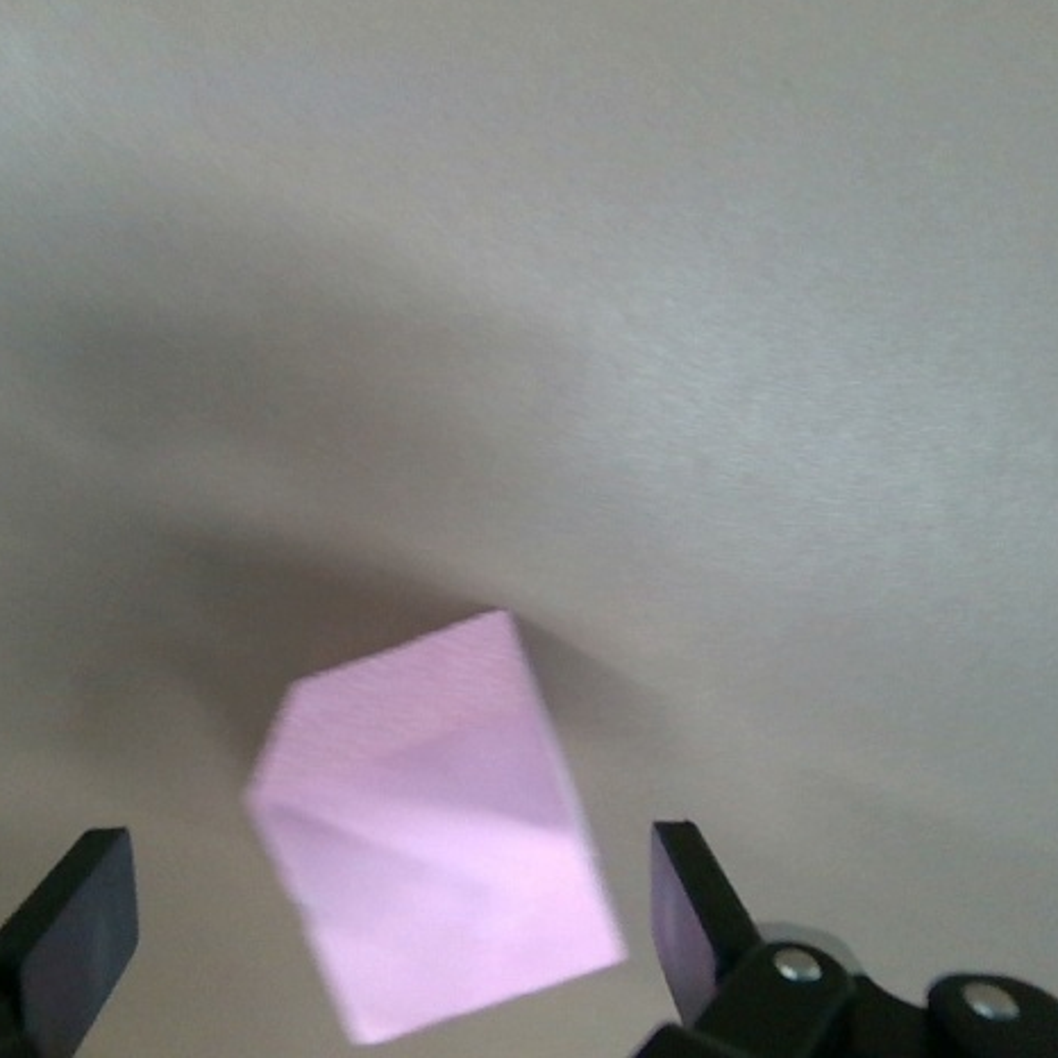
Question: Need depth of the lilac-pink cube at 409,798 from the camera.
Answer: around 17cm

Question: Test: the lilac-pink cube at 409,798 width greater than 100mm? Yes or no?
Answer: no

